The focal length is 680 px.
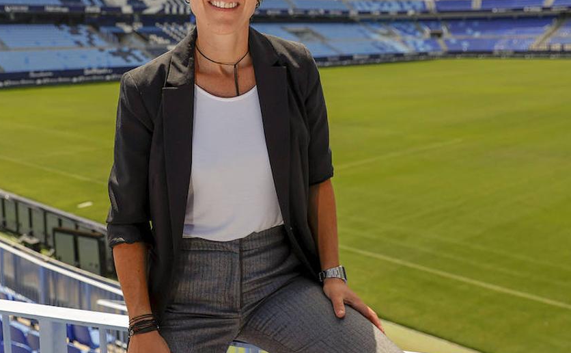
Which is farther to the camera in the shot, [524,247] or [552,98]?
[552,98]

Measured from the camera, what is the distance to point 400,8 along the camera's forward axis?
255ft

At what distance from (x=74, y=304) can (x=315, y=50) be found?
5528 cm

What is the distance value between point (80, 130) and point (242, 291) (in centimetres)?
2253

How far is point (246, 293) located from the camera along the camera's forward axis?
8.31 feet

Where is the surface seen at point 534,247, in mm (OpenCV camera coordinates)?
(4156, 1188, 11653)

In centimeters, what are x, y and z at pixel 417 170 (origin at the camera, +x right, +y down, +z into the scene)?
(338, -17, 1761)

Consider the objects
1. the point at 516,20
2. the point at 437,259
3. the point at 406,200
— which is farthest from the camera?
the point at 516,20

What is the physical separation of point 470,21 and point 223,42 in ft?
261

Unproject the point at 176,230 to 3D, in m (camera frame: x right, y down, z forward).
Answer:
(-0.40, 0.20, 2.46)

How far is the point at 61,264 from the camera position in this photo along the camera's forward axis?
864 centimetres

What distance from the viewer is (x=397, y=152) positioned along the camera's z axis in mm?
19710

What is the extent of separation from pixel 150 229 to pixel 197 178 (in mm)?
373

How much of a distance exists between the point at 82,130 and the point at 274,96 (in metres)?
22.5

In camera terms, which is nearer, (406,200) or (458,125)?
(406,200)

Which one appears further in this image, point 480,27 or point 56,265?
point 480,27

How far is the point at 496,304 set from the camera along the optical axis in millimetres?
9519

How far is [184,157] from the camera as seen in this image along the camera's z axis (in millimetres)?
2424

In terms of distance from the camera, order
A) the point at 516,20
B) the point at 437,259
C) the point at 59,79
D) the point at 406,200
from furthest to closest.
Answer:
the point at 516,20
the point at 59,79
the point at 406,200
the point at 437,259

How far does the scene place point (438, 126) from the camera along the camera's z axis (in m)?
24.3

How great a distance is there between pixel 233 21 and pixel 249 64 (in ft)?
0.63

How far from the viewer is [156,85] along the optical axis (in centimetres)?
244

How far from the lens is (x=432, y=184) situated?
16.1 m
